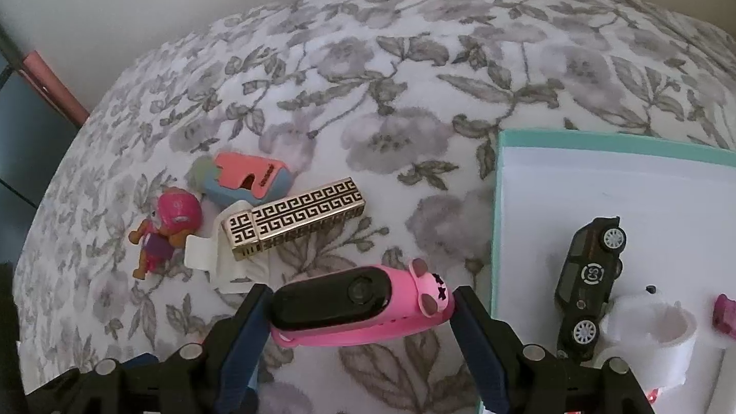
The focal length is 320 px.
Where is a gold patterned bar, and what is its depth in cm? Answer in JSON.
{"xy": [251, 231], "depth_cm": 15.9}
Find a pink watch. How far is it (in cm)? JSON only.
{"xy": [371, 303], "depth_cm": 8.9}
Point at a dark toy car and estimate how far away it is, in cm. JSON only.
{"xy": [591, 270], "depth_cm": 10.7}
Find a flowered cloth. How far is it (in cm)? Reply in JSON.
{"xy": [394, 85], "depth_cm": 23.6}
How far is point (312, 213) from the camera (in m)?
0.172
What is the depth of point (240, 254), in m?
0.160
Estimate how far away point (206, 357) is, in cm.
7.2
